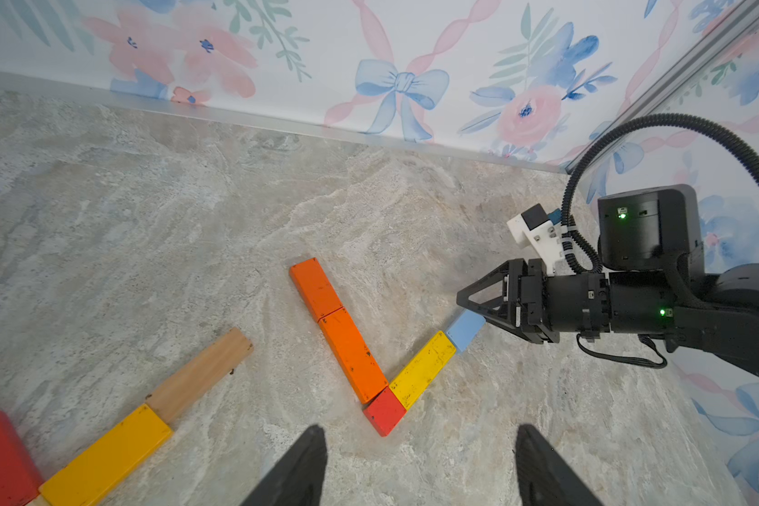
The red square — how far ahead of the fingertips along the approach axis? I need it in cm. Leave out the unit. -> 14.2
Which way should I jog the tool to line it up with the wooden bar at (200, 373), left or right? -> left
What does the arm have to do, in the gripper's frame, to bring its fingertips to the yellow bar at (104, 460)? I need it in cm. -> left 21.2 / down 11.3 / forward 6.4
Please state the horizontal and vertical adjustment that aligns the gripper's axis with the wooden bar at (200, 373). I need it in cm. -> left 18.0 / down 9.7
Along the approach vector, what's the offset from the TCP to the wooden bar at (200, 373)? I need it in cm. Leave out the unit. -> 12.0
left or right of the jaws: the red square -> left
